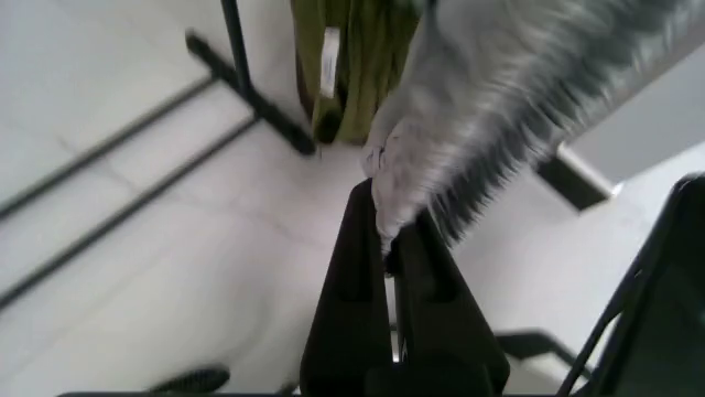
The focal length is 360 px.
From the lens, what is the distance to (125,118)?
746 millimetres

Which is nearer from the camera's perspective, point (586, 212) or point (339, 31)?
point (339, 31)

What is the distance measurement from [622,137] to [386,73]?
1.734ft

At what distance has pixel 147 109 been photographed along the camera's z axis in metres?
0.76

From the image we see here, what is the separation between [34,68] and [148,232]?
0.46 metres

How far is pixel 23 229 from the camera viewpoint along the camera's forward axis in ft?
2.09

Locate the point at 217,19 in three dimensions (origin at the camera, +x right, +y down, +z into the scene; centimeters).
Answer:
(-33.3, -44.7, 88.0)

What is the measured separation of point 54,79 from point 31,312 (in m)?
0.49

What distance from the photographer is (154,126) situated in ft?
2.46

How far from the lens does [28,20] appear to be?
801 mm

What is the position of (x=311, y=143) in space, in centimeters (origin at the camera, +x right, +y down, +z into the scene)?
(-8.7, -11.9, 77.3)

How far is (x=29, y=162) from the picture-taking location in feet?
2.24

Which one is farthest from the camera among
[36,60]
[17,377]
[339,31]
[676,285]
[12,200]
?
[36,60]

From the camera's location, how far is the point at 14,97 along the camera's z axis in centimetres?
72.8

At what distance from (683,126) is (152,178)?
95.7cm

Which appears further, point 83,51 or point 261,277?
point 83,51

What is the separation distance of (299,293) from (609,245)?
27.31 inches

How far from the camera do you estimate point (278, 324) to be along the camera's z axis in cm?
63.7

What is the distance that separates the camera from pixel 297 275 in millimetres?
677

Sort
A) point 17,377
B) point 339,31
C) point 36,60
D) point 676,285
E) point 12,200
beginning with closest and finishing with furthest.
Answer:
point 676,285 → point 339,31 → point 17,377 → point 12,200 → point 36,60

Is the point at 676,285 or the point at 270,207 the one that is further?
the point at 270,207

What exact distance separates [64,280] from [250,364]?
1.177 feet

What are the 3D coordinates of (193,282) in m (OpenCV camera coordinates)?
(-0.287, 0.152, 0.644)
